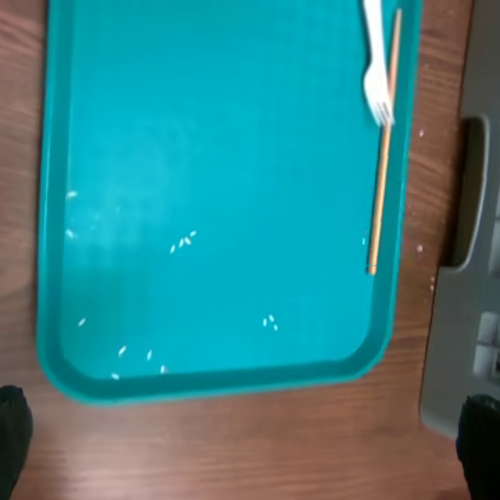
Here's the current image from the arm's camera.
Prompt: How far is the fork beyond where the jaws currently end, along the gripper axis (centimeters)?
Response: 35.1

Prompt: Estimate the distance from the fingertips to the teal tray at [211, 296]. [centimeters]
Response: 26.0

Prompt: How far vertically does the fork sit from the gripper's forward line, in the gripper's own frame (centimeters)? Count down as positive.
Response: -3.8

Prompt: left or right for the fork
Response: right

